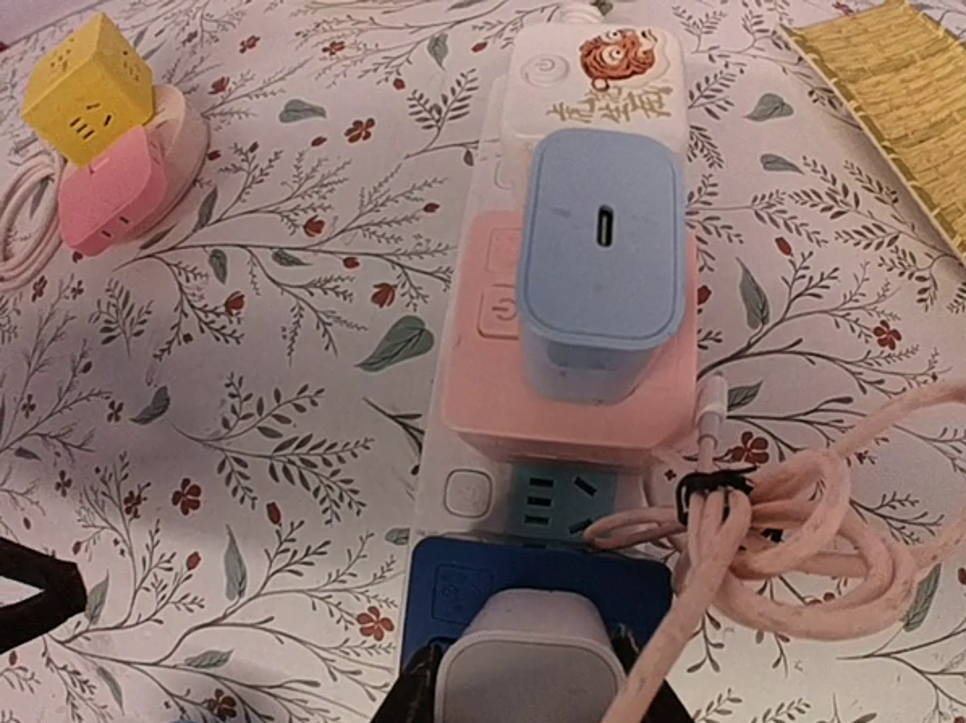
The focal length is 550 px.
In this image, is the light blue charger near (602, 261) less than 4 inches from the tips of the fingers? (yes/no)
yes
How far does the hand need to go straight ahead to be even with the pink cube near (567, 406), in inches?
1.8
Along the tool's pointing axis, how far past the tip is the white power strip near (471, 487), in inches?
3.3
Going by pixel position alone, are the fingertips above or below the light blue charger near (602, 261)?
below
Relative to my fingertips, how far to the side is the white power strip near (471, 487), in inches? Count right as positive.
-0.7
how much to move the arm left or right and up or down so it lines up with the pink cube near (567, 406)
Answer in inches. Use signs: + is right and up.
(0.4, 1.2)
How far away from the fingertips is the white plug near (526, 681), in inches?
1.0
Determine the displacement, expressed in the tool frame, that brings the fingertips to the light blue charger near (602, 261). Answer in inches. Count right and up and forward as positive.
(0.5, 2.7, 0.9)
